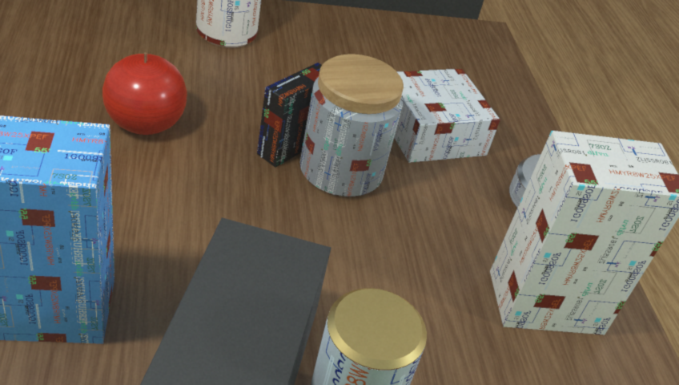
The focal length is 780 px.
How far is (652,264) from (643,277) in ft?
0.215

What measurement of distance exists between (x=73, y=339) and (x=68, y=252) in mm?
97

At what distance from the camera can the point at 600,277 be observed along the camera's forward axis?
2.113 ft

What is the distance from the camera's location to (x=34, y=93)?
0.814 metres

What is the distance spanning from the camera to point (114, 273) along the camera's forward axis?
0.643m

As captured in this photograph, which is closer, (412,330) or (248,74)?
(412,330)

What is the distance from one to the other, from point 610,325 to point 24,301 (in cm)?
48.4

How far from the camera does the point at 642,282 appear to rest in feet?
6.119

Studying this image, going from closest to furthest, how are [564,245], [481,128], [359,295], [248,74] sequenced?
[359,295] → [564,245] → [481,128] → [248,74]

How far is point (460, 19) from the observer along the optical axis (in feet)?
3.599

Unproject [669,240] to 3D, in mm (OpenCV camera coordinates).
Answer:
(848, 122, 2001)

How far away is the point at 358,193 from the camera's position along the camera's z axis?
30.32 inches

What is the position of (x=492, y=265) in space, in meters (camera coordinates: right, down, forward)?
(0.143, 0.068, 0.725)

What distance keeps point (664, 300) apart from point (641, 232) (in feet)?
4.426

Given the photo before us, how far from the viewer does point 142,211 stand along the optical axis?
714 mm

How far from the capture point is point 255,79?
902 mm

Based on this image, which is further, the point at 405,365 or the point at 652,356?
the point at 652,356
